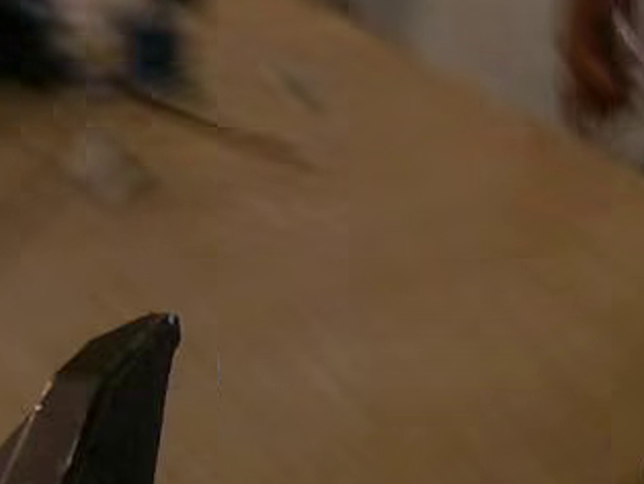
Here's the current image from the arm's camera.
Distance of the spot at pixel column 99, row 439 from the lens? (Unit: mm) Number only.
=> 82
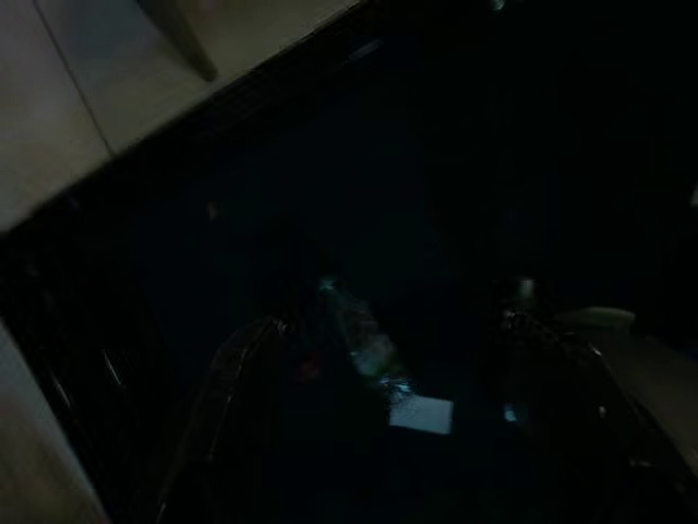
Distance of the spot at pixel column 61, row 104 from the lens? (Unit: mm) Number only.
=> 802
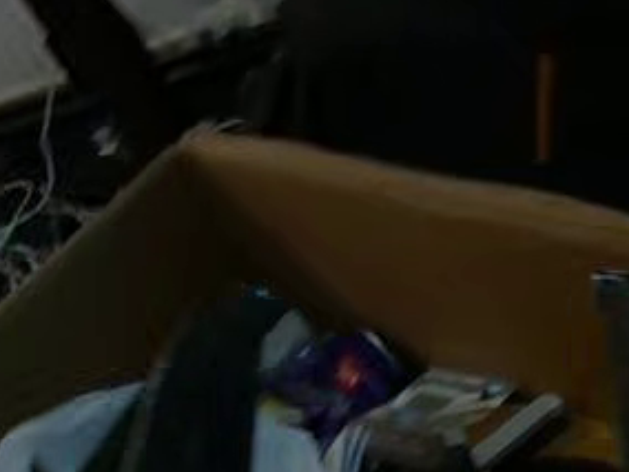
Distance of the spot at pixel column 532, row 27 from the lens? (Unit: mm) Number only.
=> 469
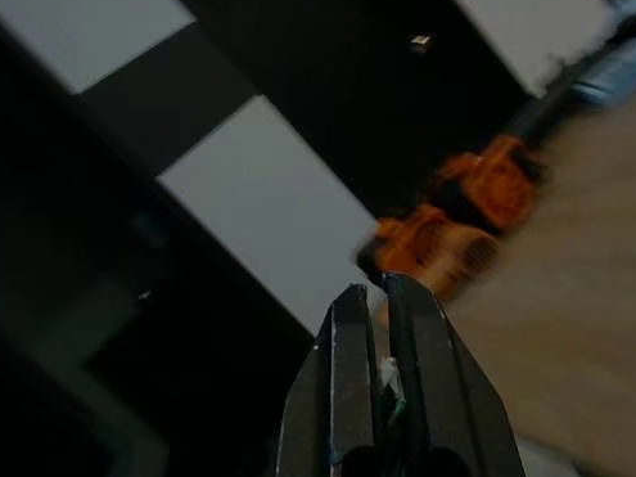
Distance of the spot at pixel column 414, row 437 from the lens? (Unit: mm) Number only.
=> 72
